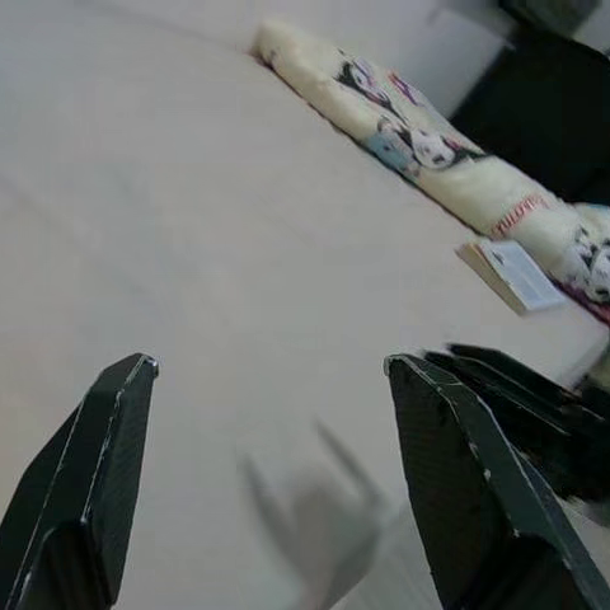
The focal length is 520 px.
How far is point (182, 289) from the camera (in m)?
0.391
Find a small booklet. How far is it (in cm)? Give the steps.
Position in the image: (516, 273)
Endpoints: (479, 241), (547, 309)
Apparent span = sqrt((547 - 479)^2 + (309 - 241)^2) = 96 px
Real span ≈ 14.2 cm
Depth = focal length * real span / apparent span = 520 * 14.2 / 96 = 76.9 cm
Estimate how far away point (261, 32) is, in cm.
110.4
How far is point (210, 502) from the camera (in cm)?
26.1
